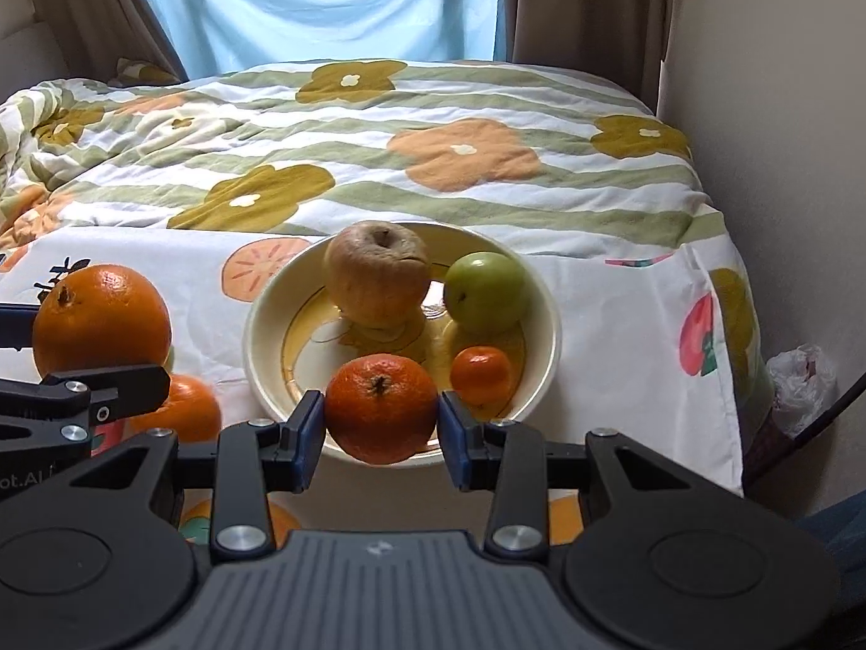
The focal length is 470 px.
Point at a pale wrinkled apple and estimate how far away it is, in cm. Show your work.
Location: (376, 272)
Edge pixels: (325, 281), (431, 281)
Apparent span = 431 - 325 = 106 px
Physical span ≈ 6.8 cm
Distance = focal length · physical span / apparent span = 470 · 6.8 / 106 = 30.2 cm
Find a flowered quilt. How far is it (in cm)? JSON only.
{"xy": [371, 156], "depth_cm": 86.3}
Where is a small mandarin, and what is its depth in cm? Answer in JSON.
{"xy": [482, 376], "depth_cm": 25.7}
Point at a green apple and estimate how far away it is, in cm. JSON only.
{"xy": [488, 292], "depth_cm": 28.6}
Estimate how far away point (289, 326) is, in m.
0.330
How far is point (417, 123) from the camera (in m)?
0.955
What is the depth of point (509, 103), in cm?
98.8
